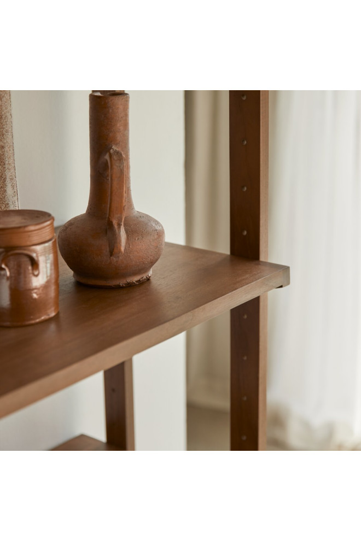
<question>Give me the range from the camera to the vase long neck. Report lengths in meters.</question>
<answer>1.32</answer>
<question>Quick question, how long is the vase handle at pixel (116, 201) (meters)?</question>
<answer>0.14</answer>
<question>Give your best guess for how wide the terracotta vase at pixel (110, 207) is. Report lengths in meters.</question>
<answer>0.13</answer>
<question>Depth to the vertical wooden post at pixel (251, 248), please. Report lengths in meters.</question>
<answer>1.53</answer>
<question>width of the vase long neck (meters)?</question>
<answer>0.05</answer>
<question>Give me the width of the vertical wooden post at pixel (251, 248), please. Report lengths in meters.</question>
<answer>0.05</answer>
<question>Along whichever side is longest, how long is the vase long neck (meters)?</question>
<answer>0.16</answer>
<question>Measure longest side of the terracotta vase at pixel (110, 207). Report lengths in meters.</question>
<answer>0.26</answer>
